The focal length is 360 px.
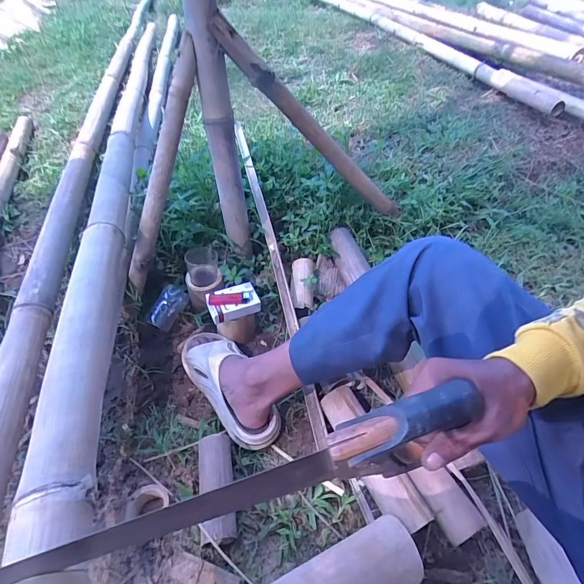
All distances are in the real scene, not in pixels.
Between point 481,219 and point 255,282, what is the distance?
659 millimetres

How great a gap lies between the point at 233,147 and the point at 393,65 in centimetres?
126.7

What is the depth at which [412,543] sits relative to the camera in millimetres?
497

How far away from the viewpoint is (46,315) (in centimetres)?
67.0

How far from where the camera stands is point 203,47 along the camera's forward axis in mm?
600

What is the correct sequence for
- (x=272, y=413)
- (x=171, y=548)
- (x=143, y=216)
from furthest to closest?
(x=143, y=216), (x=272, y=413), (x=171, y=548)

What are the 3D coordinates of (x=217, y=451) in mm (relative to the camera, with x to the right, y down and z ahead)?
(-116, 250, 582)

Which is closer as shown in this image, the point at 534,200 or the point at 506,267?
the point at 506,267

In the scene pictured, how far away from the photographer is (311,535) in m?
0.562

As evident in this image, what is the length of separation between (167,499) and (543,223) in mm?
1137

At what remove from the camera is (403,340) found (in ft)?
1.703

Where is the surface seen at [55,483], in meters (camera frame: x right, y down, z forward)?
(-0.215, 0.174, 0.344)

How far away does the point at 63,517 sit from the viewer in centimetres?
33.0

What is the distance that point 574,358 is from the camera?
314mm

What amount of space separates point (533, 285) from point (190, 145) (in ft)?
3.455

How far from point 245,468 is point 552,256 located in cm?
93.9

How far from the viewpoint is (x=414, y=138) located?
3.967 ft

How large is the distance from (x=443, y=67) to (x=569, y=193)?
2.859ft

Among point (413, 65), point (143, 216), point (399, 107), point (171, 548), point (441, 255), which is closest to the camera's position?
point (441, 255)

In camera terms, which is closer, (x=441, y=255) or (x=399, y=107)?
(x=441, y=255)

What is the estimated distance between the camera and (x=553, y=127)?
1241mm

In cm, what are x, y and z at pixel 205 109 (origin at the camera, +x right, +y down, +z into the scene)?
(-15.6, -33.0, 65.7)

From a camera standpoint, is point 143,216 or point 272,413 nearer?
point 272,413
